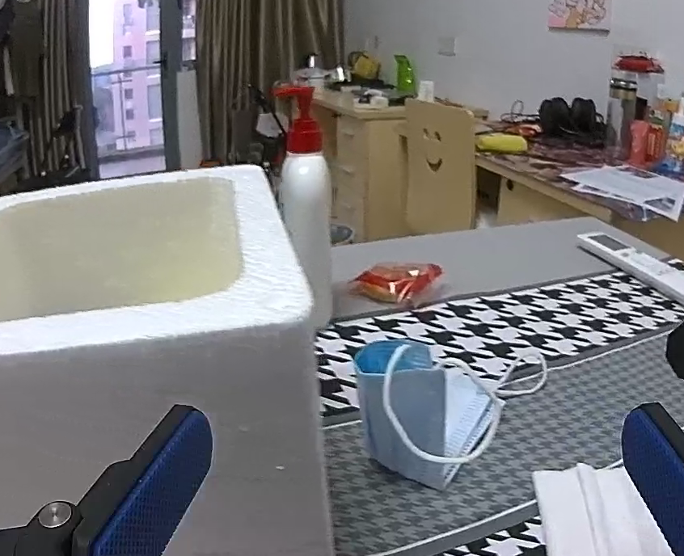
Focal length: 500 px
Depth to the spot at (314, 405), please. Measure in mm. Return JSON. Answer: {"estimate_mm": 145}
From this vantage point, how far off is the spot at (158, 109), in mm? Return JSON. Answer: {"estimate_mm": 3614}
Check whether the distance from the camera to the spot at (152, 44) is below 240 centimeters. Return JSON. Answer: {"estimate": false}
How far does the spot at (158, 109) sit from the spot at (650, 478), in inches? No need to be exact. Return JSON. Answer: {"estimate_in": 161}
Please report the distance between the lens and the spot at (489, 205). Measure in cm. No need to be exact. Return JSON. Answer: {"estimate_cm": 124}
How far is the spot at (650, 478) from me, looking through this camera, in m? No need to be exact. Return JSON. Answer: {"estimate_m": 0.09}
